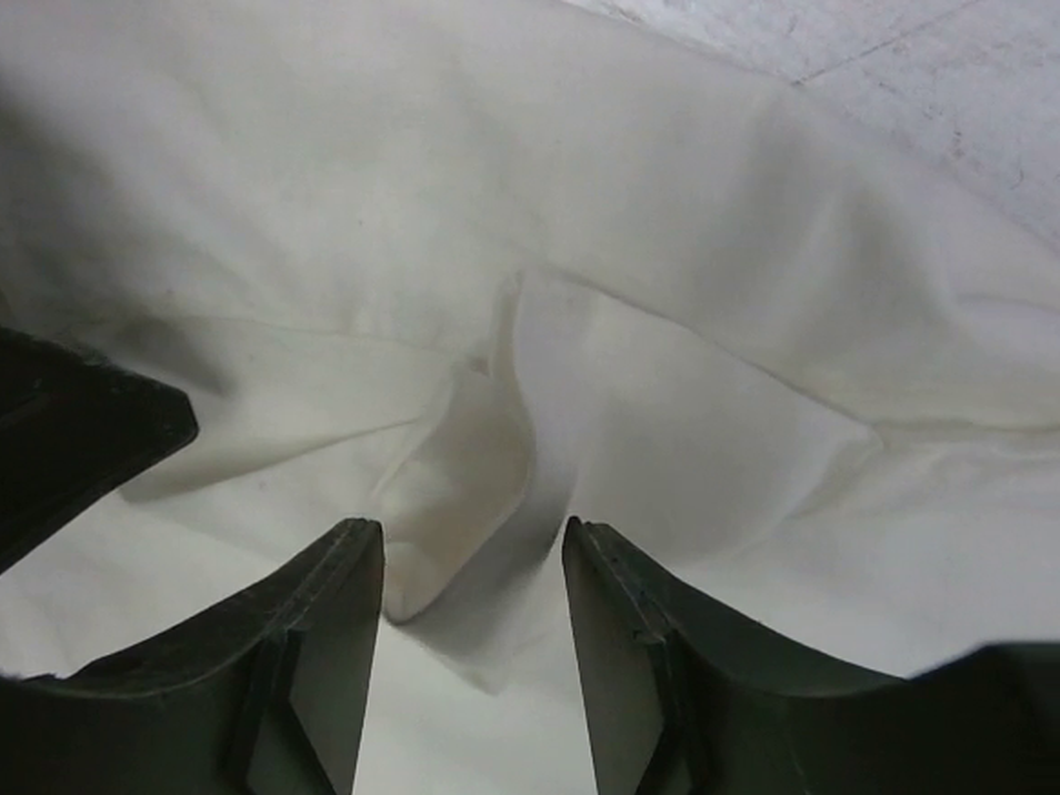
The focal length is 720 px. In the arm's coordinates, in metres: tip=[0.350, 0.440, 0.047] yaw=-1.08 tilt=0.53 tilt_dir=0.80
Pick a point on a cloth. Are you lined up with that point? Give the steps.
Cloth: at (484, 271)
Where the gripper would land: (481, 472)
Offset right in the image ≈ -0.001 m
Offset up in the image ≈ 0.047 m
Image right, in the arm's axes = (cos(yaw), sin(yaw)) = (cos(-1.08), sin(-1.08)) = (0.471, -0.882)
Image up, in the arm's axes = (-sin(yaw), cos(yaw)) = (0.882, 0.471)
Move = offset right × image right + offset up × image up = -0.001 × (0.471, -0.882) + 0.047 × (0.882, 0.471) = (0.041, 0.023) m
Target = tip + move = (0.350, 0.440) + (0.041, 0.023) = (0.391, 0.463) m
Length of the move = √(0.041² + 0.023²) = 0.047 m
Lined up (within 0.02 m)? 0.047 ≥ 0.02, so no
